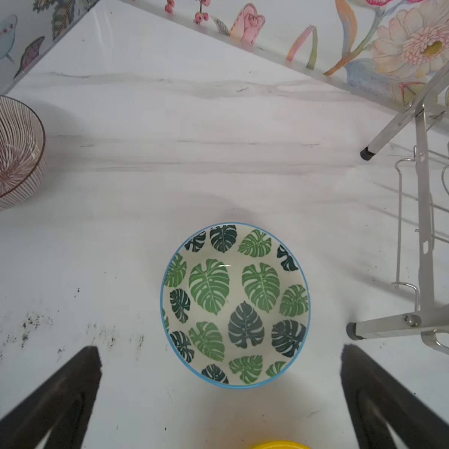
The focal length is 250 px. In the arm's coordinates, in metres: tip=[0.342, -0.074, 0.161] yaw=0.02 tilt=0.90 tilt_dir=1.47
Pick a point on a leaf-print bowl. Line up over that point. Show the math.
Leaf-print bowl: at (235, 307)
Where the gripper would land: (198, 352)
Offset right in the picture: about 0.038 m
Offset up in the picture: about 0.036 m
Picture right, in the arm's axes = (cos(yaw), sin(yaw)) = (cos(0.02), sin(0.02)) = (1.000, 0.020)
Picture up, in the arm's axes = (-sin(yaw), cos(yaw)) = (-0.020, 1.000)
Move = offset right * picture right + offset up * picture up = 0.038 * (1.000, 0.020) + 0.036 * (-0.020, 1.000) = (0.037, 0.037) m
Goal = tip + move = (0.342, -0.074) + (0.037, 0.037) = (0.379, -0.037) m
Length of the move = sqrt(0.037^2 + 0.037^2) = 0.052 m
Lined up before moving (within 0.02 m)? 0.052 >= 0.02, so no
